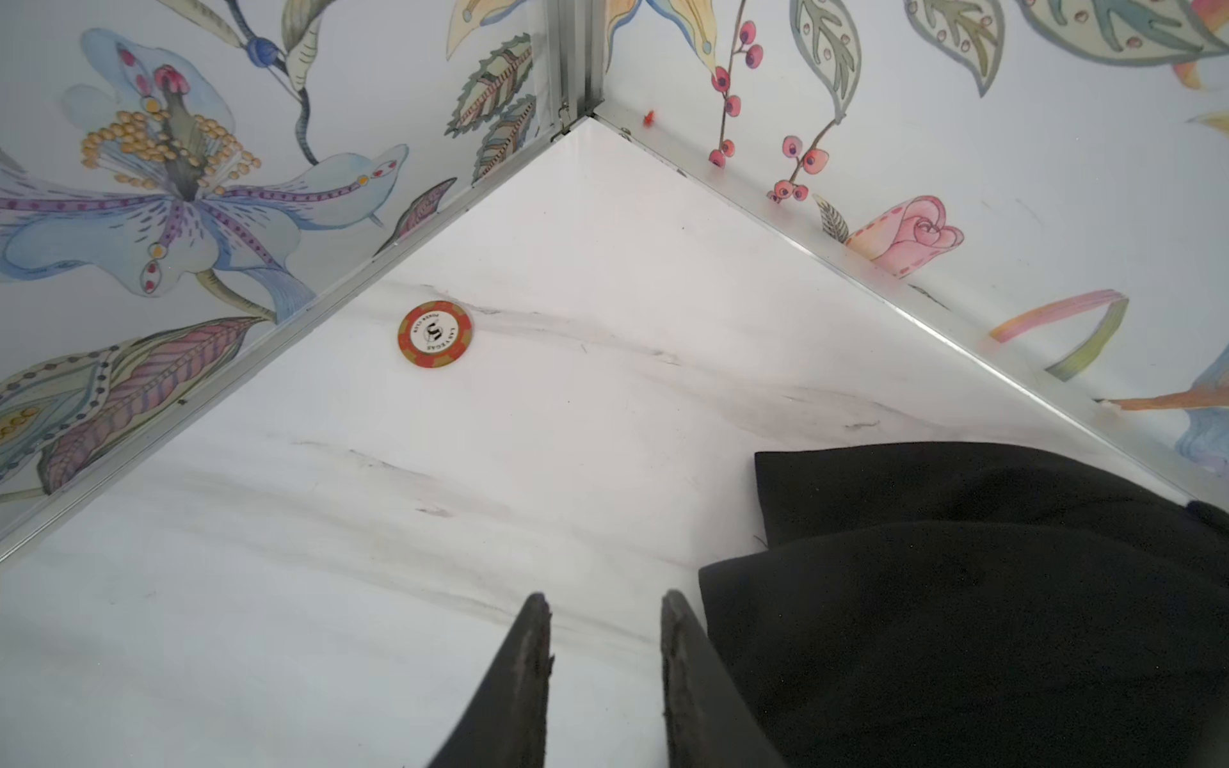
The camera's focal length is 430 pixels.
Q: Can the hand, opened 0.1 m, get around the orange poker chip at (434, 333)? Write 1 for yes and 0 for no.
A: 1
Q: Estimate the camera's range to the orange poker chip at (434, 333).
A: 0.242 m.
